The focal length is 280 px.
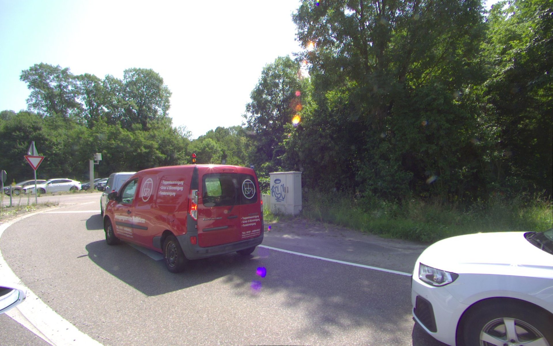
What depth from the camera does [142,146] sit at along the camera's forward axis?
4956 cm

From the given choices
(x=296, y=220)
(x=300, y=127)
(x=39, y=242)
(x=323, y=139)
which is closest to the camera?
(x=39, y=242)

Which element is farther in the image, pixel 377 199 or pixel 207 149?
pixel 207 149

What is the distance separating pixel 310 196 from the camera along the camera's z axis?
12.2 meters

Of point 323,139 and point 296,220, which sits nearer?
point 296,220

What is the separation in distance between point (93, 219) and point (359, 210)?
10021 mm

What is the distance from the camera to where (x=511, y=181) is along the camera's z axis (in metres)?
11.1

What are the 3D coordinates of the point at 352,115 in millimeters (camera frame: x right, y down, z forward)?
(3637, -2898, 13537)

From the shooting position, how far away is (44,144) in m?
45.4

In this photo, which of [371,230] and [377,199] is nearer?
[371,230]

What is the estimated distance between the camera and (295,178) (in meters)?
10.6

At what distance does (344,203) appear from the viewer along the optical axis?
10.1 metres

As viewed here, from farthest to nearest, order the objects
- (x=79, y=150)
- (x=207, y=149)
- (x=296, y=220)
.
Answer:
(x=207, y=149), (x=79, y=150), (x=296, y=220)

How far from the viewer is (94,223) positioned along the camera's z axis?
10.1 meters

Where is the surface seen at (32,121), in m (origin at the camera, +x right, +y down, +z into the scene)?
(-38.82, -8.70, 44.98)

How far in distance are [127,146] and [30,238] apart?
4538 centimetres

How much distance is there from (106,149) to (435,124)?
5140 centimetres

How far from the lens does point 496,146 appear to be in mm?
11366

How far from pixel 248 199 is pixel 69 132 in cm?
5758

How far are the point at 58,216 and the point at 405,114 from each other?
46.5 ft

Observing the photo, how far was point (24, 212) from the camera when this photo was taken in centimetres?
1238

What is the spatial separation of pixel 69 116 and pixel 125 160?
12403 millimetres

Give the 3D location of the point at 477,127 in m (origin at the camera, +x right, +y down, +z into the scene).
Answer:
(8.59, -2.07, 12.11)
